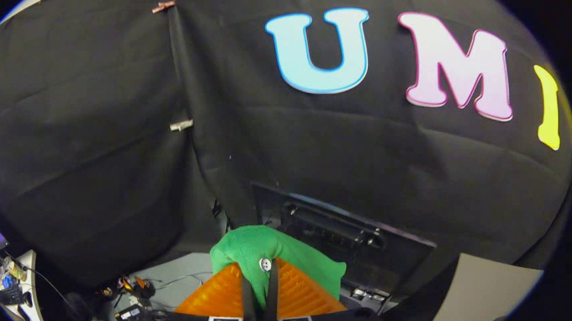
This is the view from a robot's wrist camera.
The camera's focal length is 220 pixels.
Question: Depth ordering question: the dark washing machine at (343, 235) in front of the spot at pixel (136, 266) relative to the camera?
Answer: Yep

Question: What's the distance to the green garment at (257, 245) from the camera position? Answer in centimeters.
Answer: Maybe 13.1 cm.

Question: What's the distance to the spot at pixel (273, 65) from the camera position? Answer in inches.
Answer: Depth: 27.1 in.

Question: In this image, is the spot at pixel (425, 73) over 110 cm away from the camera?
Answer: Nope

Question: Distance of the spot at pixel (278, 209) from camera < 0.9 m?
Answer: Yep

